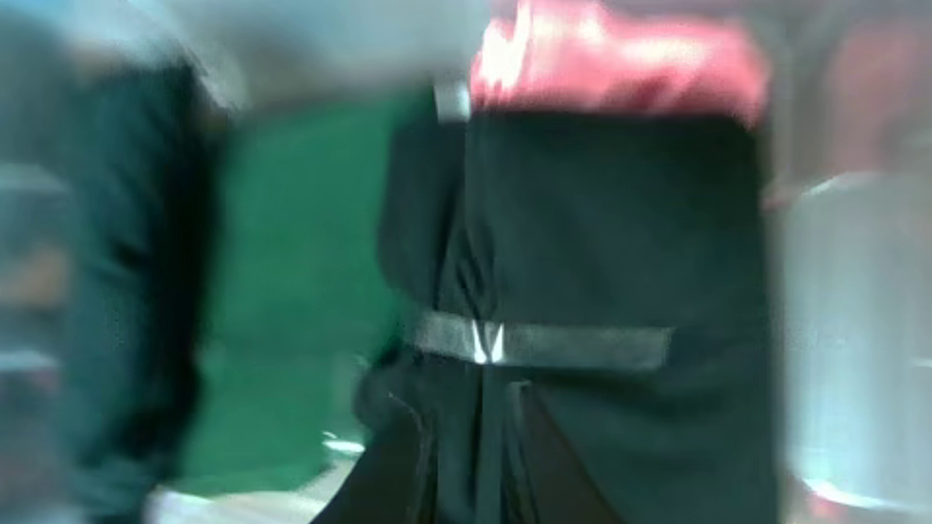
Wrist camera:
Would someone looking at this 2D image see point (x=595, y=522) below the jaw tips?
Yes.
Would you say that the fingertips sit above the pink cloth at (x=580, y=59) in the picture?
No.
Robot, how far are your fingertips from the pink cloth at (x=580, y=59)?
6.7 inches away.
